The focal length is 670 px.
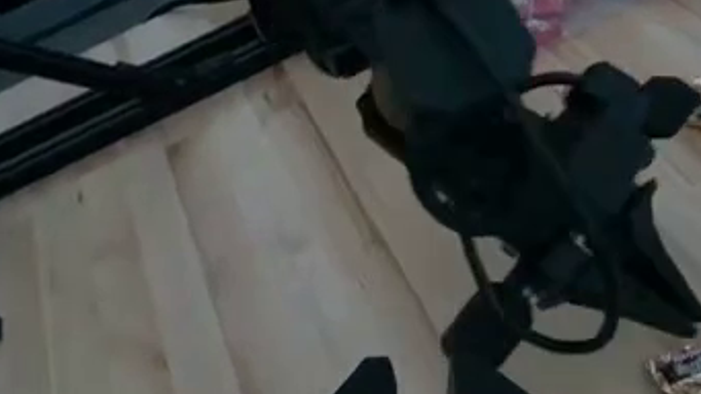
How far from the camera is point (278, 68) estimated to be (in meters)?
0.675

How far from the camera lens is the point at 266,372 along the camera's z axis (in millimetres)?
454

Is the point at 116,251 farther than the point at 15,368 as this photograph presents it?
Yes

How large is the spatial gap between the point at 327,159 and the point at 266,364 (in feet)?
0.636

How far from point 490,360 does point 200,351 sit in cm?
24.2

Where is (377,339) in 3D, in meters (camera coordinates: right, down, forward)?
(0.018, 0.098, 0.449)

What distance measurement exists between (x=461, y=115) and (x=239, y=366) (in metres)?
0.261

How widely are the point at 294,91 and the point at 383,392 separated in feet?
1.888

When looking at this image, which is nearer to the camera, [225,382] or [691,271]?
[691,271]

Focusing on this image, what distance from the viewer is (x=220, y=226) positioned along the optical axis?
1.823ft

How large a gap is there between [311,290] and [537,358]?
169 millimetres

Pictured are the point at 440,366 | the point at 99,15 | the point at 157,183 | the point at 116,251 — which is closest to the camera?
the point at 440,366

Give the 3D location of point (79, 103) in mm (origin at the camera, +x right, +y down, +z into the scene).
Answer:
(-274, -93, 683)

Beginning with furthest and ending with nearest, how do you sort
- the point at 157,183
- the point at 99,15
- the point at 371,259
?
the point at 99,15, the point at 157,183, the point at 371,259

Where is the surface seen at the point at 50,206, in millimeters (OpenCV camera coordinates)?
(-285, 9, 631)

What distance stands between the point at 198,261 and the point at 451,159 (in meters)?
0.273

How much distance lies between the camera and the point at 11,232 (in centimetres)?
62.2

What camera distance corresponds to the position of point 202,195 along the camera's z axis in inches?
23.04

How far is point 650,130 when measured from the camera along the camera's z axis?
35.3cm

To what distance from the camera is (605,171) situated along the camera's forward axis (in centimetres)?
31.1

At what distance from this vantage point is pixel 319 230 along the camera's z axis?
0.524 metres

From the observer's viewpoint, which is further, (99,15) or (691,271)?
(99,15)

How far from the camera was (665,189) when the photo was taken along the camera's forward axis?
0.469m
